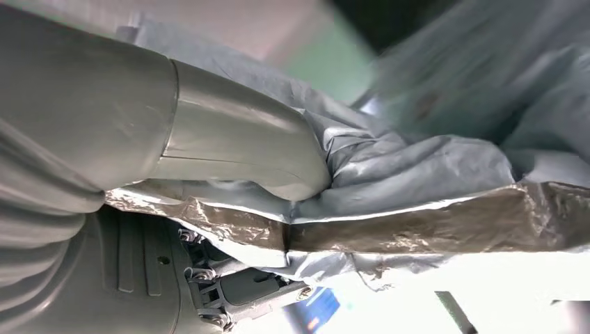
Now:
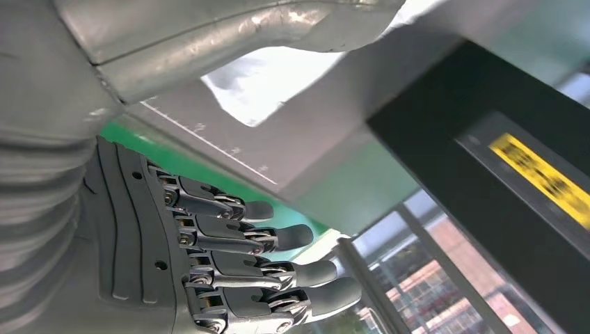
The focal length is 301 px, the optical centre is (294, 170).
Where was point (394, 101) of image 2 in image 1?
out of view
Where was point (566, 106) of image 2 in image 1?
out of view
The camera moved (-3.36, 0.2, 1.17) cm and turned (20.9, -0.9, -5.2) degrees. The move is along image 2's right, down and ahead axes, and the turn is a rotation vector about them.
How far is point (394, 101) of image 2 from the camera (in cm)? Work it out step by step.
In image 1: out of view, so can't triangulate
Estimated depth ≈ 34.0 cm
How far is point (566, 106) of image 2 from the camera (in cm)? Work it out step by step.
In image 1: out of view, so can't triangulate
Estimated depth ≈ 26.1 cm
